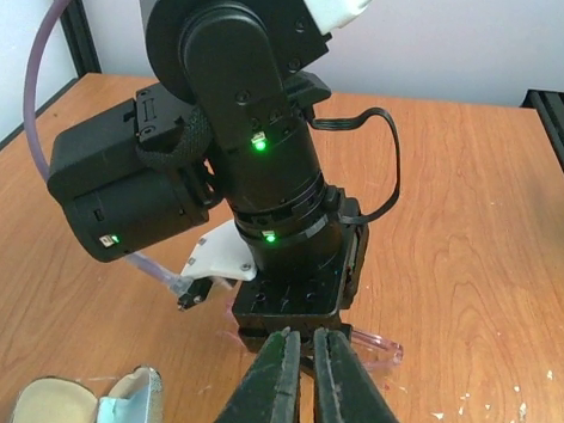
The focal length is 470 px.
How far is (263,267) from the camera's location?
0.919ft

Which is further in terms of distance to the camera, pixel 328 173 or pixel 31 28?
pixel 31 28

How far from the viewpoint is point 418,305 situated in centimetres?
41.7

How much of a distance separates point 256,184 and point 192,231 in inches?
10.62

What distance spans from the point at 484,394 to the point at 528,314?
0.10m

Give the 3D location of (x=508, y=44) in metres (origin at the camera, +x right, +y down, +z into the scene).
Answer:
(0.331, -0.244, 0.657)

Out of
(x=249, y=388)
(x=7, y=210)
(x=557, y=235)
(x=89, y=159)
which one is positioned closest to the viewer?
(x=249, y=388)

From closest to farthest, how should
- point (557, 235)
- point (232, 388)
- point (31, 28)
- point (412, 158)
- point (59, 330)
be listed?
1. point (232, 388)
2. point (59, 330)
3. point (557, 235)
4. point (412, 158)
5. point (31, 28)

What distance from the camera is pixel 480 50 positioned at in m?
0.67

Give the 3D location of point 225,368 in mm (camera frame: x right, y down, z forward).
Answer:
(-45, 124, 378)

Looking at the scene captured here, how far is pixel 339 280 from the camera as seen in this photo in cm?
27.2

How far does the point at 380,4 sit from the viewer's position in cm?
65.3

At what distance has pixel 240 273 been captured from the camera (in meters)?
0.29

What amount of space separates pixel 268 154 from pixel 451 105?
1.738 feet

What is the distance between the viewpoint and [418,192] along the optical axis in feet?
1.74

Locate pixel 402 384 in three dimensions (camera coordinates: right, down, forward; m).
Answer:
(0.093, 0.134, 0.364)

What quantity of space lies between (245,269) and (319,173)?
8.0 centimetres

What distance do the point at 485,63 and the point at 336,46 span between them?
22.7 cm

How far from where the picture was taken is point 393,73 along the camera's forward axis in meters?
0.72

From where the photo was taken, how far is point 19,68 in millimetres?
671

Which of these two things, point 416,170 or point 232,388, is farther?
point 416,170

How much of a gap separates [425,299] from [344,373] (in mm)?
370

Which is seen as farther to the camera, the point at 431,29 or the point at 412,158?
the point at 431,29
